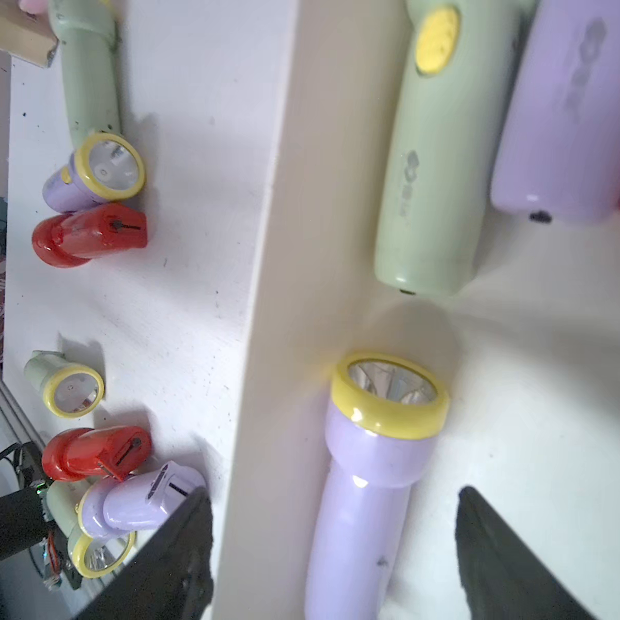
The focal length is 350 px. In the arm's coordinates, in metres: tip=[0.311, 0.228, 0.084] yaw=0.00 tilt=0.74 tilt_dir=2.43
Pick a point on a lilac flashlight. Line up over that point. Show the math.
Lilac flashlight: at (356, 484)
Going straight down, the gripper lands at: (389, 461)
Gap right in the image ≈ -0.016 m
Gap up in the image ≈ -0.013 m
Image right, in the arm's axes = (cos(yaw), sin(yaw)) = (cos(0.00), sin(0.00)) = (1.000, 0.000)
Image up, in the arm's axes = (-sin(yaw), cos(yaw)) = (0.000, 1.000)
Move = gap right × image right + gap up × image up = -0.016 × (1.000, 0.000) + (-0.013) × (0.000, 1.000) = (-0.016, -0.013) m
New position = tip + move = (0.311, 0.228) + (-0.016, -0.013) = (0.295, 0.215) m
Length of the move = √((-0.016)² + (-0.013)²) = 0.021 m
Lined up to begin with (within 0.02 m)? 0.021 ≥ 0.02, so no
